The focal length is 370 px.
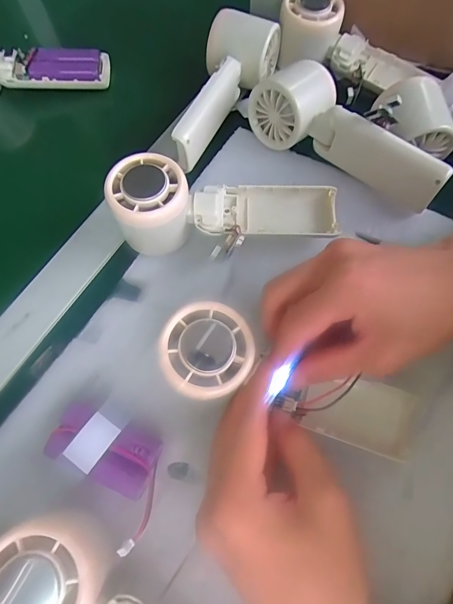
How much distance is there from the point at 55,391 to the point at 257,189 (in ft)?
0.678

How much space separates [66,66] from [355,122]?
0.282 metres

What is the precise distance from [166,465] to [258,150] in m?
0.270

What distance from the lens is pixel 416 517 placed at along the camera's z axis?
0.734 feet

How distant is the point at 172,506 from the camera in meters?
0.232

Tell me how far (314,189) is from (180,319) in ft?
0.491

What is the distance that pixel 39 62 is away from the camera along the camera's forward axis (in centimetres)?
36.2

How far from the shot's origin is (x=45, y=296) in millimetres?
295

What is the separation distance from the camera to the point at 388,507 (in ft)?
0.744

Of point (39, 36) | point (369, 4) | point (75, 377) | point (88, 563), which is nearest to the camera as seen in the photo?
point (88, 563)

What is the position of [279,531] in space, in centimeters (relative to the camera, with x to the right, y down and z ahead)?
(2.4, 10.2, 16.7)

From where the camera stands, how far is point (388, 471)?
0.235 m

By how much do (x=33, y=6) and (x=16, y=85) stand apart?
33.1 cm

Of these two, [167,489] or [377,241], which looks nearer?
[167,489]

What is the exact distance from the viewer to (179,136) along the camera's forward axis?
286 mm

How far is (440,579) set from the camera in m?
0.210

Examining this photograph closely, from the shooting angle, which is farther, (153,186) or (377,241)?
(377,241)

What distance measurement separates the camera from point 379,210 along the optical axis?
30.1cm

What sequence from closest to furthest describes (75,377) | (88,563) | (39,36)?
1. (88,563)
2. (75,377)
3. (39,36)

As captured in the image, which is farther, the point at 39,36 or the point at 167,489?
the point at 39,36

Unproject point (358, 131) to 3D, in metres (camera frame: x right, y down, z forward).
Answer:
(0.100, -0.130, 0.284)

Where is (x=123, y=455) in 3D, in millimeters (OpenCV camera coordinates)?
(-63, 94, 228)

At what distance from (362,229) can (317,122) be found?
9.2cm
